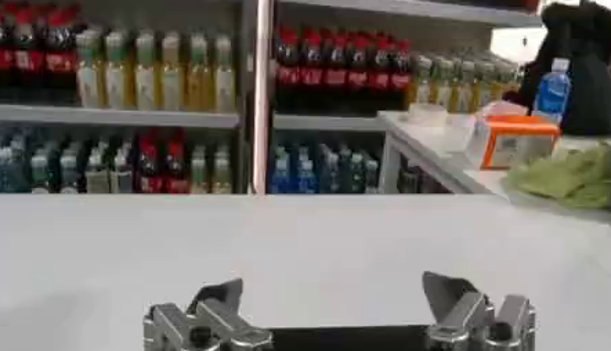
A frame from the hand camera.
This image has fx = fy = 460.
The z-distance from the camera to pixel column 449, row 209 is 0.663 m.
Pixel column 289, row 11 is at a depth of 1.545 m.
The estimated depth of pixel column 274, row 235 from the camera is 0.543 m.
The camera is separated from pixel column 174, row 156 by 1.371 m.
